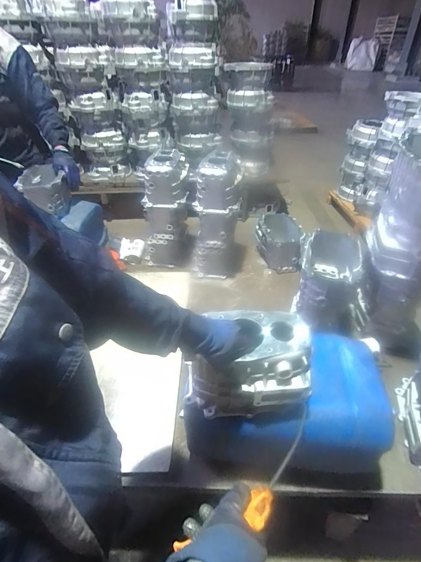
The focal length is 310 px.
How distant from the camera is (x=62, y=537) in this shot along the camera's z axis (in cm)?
20.2

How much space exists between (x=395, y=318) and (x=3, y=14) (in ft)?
8.64

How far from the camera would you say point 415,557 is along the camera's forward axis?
3.420 ft

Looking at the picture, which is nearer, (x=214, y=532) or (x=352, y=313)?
(x=214, y=532)

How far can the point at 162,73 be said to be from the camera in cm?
203.1

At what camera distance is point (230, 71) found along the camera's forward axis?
2093 mm

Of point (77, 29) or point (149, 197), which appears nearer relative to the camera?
point (149, 197)

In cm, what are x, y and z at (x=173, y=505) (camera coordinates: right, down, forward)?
(-10.4, 63.5, 91.3)

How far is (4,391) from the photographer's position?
200 millimetres

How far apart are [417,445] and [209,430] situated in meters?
0.52

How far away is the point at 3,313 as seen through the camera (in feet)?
0.67

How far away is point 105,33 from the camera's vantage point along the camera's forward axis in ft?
6.42

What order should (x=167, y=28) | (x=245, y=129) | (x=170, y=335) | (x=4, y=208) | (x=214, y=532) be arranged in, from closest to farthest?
1. (x=4, y=208)
2. (x=214, y=532)
3. (x=170, y=335)
4. (x=167, y=28)
5. (x=245, y=129)

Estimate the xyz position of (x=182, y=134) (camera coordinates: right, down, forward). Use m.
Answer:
(-0.200, -1.094, 2.232)

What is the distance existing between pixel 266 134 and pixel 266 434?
2.32 m

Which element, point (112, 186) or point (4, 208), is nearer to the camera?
point (4, 208)

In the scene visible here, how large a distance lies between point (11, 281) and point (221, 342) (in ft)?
1.23

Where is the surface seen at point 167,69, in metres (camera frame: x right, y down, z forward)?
(-0.286, -1.424, 2.001)

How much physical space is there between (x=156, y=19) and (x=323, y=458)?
7.905ft

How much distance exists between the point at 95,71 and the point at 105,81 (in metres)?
0.10

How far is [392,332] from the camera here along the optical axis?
3.465 feet

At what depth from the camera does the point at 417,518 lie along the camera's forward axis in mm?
1090

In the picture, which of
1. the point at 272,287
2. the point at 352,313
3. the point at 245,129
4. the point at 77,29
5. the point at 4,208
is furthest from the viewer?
the point at 245,129
